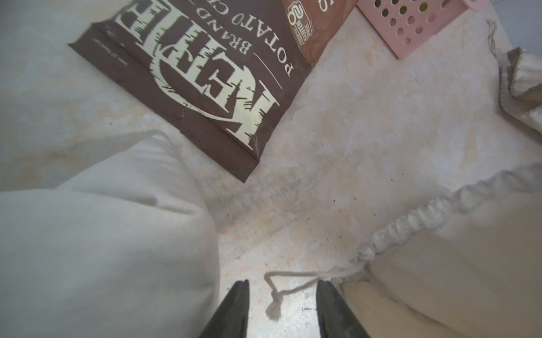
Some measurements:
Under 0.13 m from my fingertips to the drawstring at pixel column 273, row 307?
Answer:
Yes.
